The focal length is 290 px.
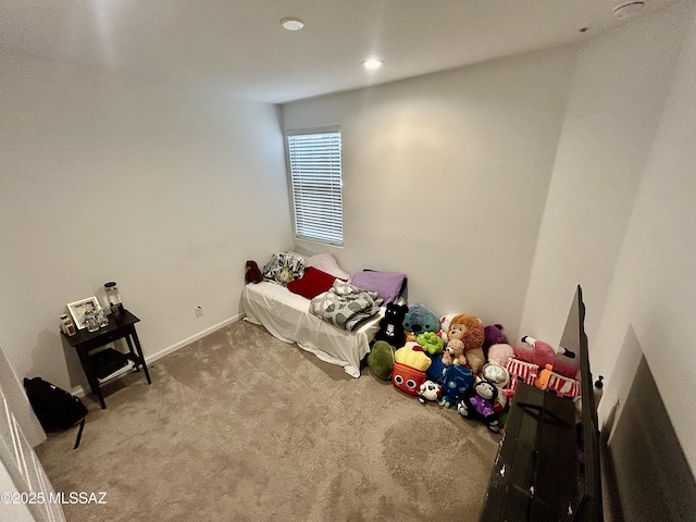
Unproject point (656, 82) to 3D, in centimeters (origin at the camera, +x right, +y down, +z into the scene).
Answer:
(151, -87, 142)

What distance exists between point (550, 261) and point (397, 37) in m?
1.75

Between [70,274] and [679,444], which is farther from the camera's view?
[70,274]

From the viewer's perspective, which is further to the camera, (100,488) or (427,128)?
(427,128)

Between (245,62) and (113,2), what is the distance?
2.73 feet

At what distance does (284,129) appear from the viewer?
11.4 feet

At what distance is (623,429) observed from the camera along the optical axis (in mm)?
1354

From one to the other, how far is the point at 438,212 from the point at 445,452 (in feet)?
5.92

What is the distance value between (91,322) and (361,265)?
2400 millimetres

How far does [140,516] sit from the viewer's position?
1.54 metres

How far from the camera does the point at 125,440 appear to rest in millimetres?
1951

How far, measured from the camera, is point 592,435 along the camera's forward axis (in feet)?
2.65

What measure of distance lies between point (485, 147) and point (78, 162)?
9.82ft

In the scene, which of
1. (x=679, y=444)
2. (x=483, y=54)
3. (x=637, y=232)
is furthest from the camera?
(x=483, y=54)

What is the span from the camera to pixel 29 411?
74.7 inches

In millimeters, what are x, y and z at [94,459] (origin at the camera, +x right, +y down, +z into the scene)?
(-1605, 1254, 1831)

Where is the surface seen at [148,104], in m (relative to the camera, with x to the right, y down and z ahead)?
(-1.62, -1.27, 2.35)

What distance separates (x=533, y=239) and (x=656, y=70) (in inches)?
42.4

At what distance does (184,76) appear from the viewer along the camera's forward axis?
224 centimetres

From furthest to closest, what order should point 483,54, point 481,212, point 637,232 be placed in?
point 481,212 > point 483,54 > point 637,232

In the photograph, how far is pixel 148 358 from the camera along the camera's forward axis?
2693 mm

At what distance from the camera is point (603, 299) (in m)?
1.85
